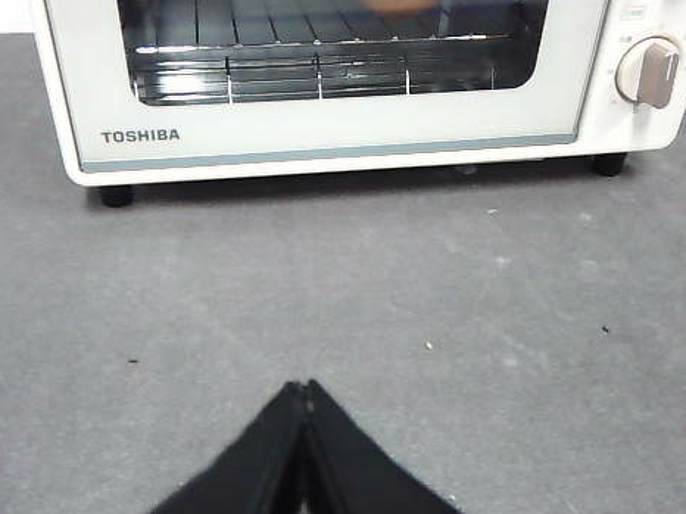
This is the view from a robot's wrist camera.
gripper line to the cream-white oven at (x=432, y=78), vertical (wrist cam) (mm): 39 up
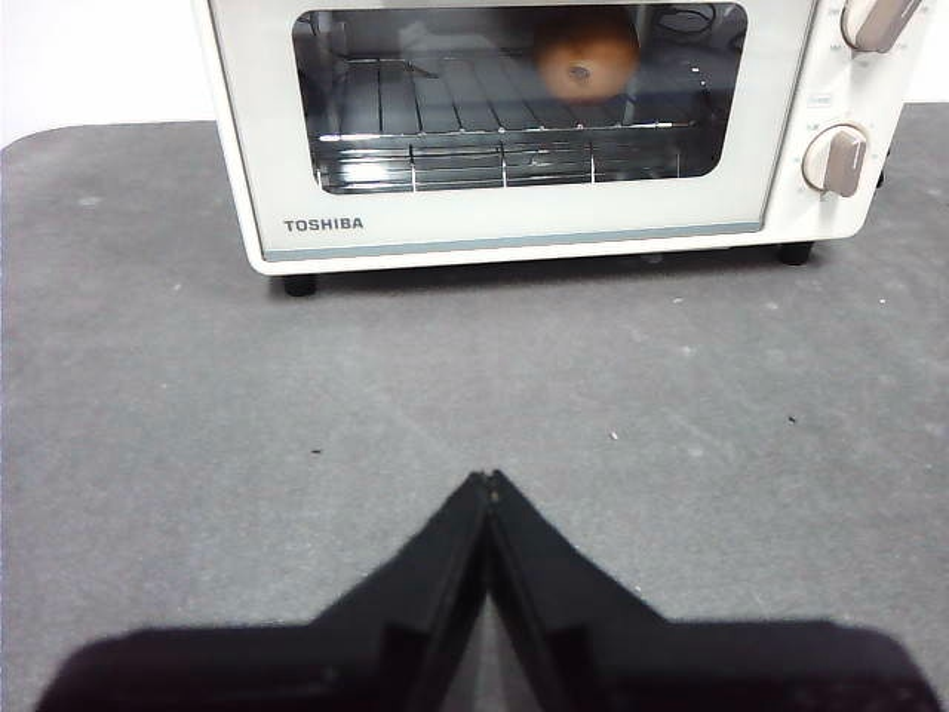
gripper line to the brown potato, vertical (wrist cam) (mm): 92 up
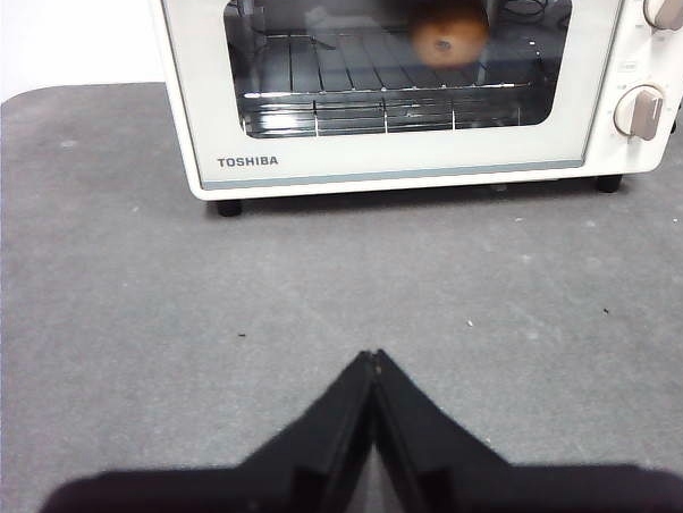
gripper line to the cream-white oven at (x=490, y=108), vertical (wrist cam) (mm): 45 up
